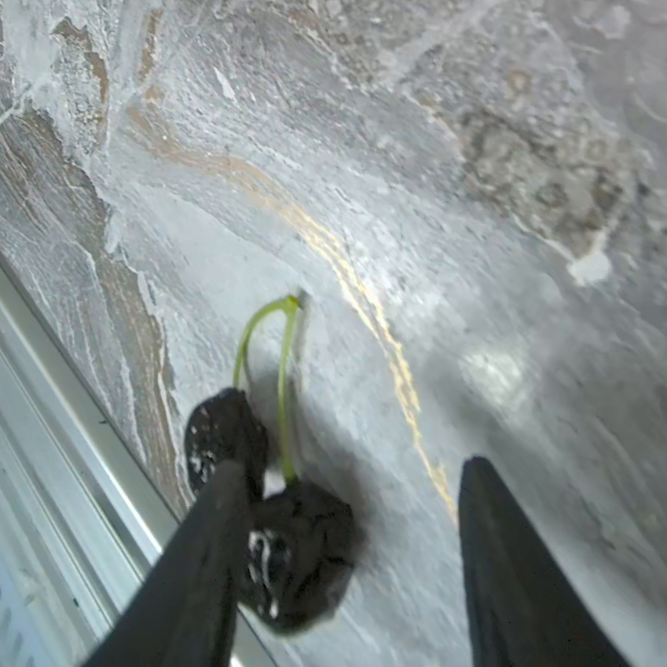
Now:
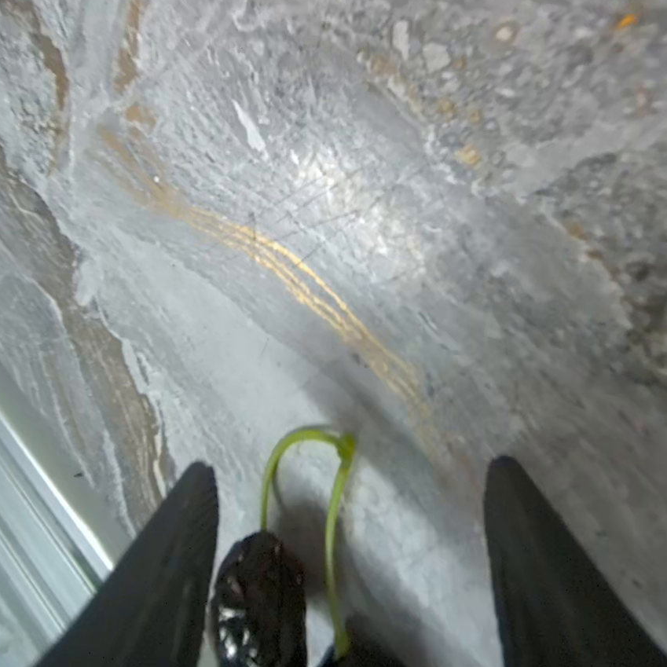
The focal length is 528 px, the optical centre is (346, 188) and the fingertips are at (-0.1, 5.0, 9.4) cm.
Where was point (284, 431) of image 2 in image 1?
[251, 314]
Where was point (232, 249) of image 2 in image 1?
[214, 176]
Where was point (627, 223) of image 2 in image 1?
[453, 88]
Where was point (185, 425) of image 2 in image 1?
[181, 333]
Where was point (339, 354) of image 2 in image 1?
[286, 238]
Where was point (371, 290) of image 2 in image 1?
[304, 181]
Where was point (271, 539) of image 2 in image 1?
[237, 394]
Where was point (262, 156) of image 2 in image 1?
[232, 102]
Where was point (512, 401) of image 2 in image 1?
[399, 239]
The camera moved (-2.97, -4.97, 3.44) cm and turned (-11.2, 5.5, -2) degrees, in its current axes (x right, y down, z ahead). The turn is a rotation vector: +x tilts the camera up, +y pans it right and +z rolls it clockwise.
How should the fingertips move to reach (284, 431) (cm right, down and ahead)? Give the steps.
In image 1: (251, 314)
Lens distortion: small
With the camera's turn undone = (251, 314) rotated by (11.2, -5.5, 2) degrees = (198, 206)
Parallax in y = 206 − 431 = -225 px
Pixels from centre = 206 − 188 = 18 px
Depth = (focal length × move down − pixels from centre × move ahead) ÷ parallax = (528 × (-4.97) − 18 × 3.44) ÷ (-225) = (-2624.16 − 61.92) ÷ (-225) = -2686.08 ÷ (-225) = 11.9 cm
Right of the camera ≈ -1.4 cm
Down from the camera ≈ 5.1 cm
From the fingertips = (right, down, depth) − fingertips = (-1.4, 5.1, 11.9) − (-0.1, 5.0, 9.4) = (-1.3, 0.1, 2.5) cm
Between the fingers? no
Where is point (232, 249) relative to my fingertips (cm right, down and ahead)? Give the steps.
In image 1: (214, 176)
Lens distortion: small
With the camera's turn undone = (214, 176) rotated by (11.2, -5.5, 2) degrees = (157, 63)
Parallax in y = 63 − 249 = -186 px
Pixels from centre = 63 − 188 = -125 px
Depth = (focal length × move down − pixels from centre × move ahead) ÷ parallax = (528 × (-4.97) − (-125) × 3.44) ÷ (-186) = (-2624.16 − (-430)) ÷ (-186) = -2194.16 ÷ (-186) = 11.8 cm
Right of the camera = (x − centre x) × depth ÷ focal length = (232 − 346) × 11.8 ÷ 528 = -2.5 cm
Down from the camera = (y − centre y) × depth ÷ focal length = (249 − 188) × 11.8 ÷ 528 = 1.4 cm
From the fingertips = (right, down, depth) − fingertips = (-2.5, 1.4, 11.8) − (-0.1, 5.0, 9.4) = (-2.4, -3.6, 2.4) cm
Between the fingers? no
